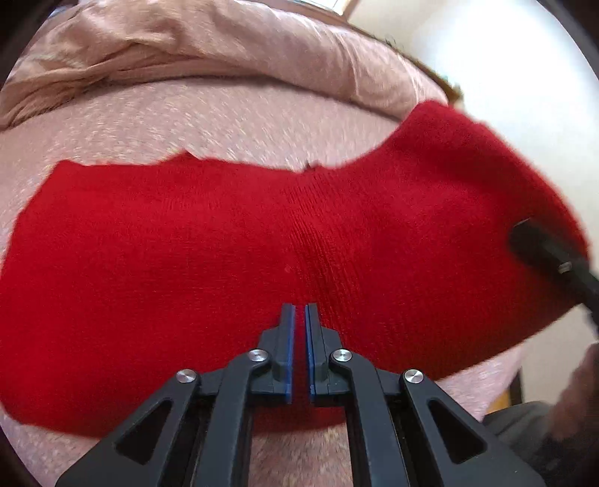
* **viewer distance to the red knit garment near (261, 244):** 14.3 cm
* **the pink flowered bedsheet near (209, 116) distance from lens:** 25.5 cm
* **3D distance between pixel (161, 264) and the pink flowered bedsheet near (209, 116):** 23.8 cm
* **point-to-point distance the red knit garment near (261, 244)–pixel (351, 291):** 6.2 cm
